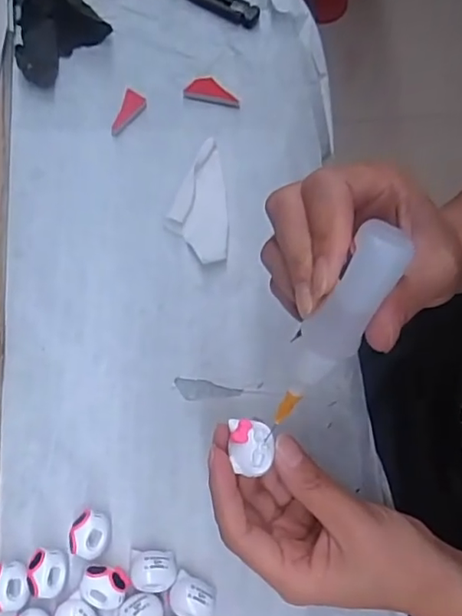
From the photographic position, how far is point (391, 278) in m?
0.19

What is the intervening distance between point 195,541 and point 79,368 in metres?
0.12

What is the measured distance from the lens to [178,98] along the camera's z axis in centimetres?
39.6

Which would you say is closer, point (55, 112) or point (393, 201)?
point (393, 201)

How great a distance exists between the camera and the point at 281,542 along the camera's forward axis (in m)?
0.24

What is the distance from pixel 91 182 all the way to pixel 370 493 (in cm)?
26.6

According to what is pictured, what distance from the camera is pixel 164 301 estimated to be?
34.5 cm

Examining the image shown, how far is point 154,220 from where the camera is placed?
0.37 metres

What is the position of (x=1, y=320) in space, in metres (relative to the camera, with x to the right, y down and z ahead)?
(-0.142, 0.009, 0.322)

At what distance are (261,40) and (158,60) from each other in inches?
2.93

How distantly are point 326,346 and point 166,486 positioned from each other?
0.15 metres

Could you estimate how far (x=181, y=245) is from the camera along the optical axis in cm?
35.8

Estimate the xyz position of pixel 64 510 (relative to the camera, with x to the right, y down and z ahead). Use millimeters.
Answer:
(-98, 120, 301)

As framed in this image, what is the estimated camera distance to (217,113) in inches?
15.38

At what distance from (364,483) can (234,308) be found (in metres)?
0.13

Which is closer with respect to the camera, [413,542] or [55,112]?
[413,542]

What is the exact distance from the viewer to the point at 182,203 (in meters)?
0.36

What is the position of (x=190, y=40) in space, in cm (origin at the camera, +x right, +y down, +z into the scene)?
(-3.2, -18.6, 40.9)

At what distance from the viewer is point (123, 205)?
37.0 centimetres

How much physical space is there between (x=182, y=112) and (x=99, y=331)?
16.6 centimetres
